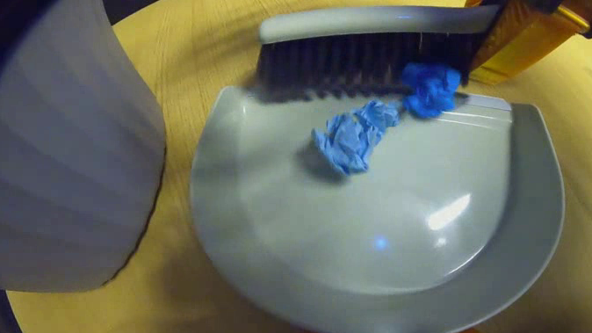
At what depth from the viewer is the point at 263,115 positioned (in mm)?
159

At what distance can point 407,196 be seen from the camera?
13.4 cm

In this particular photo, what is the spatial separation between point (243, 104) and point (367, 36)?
8.0 cm

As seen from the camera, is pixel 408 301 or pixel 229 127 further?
pixel 229 127

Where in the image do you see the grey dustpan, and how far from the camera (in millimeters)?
[389, 238], 129 millimeters

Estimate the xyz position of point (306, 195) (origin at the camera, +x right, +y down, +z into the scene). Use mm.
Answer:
(5, 17, 144)

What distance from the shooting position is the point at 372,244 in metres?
0.129

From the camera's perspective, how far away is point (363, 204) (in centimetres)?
13.7

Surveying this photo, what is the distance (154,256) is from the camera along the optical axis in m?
0.157

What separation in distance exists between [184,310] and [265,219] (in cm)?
8.5

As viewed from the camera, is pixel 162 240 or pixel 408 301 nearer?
pixel 408 301

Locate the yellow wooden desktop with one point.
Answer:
(194, 54)

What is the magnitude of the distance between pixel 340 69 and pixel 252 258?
0.120 m

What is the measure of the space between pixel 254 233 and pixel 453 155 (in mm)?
116

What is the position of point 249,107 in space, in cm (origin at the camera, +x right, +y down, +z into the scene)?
(-2.9, -3.9, 16.2)

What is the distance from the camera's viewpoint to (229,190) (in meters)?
0.147

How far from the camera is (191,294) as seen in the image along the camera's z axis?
145 mm

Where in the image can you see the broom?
(371,46)

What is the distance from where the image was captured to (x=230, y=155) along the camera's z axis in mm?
153

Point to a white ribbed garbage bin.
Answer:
(62, 151)
